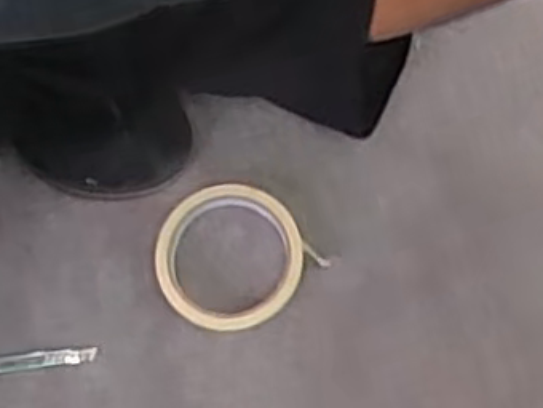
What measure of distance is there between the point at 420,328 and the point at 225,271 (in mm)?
137

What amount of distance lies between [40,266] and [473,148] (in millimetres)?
310

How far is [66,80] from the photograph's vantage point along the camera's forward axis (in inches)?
21.51

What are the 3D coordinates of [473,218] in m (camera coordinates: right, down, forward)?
(0.138, 0.010, 0.675)

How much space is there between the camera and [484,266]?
0.669m

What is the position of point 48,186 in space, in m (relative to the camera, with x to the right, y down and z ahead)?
(-0.155, -0.012, 0.692)

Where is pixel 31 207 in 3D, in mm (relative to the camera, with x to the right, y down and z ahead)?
(-166, 2, 689)

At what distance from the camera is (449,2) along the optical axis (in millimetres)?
535

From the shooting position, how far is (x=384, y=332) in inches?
26.28

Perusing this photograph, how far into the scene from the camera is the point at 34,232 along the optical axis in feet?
2.252

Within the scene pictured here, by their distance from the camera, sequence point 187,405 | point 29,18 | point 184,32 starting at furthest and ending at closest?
point 187,405, point 184,32, point 29,18

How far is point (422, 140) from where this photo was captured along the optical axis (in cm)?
69.1

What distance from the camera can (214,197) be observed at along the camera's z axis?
2.203 ft

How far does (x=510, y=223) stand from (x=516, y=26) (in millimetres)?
145

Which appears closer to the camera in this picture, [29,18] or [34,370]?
[29,18]

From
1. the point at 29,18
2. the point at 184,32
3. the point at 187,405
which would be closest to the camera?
the point at 29,18

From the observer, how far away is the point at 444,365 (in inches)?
26.09

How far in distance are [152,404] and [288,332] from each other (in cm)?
10.2

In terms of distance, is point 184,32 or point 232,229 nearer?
point 184,32

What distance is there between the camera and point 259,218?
683mm

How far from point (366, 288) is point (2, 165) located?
0.265m

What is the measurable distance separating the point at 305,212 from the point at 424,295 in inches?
3.87
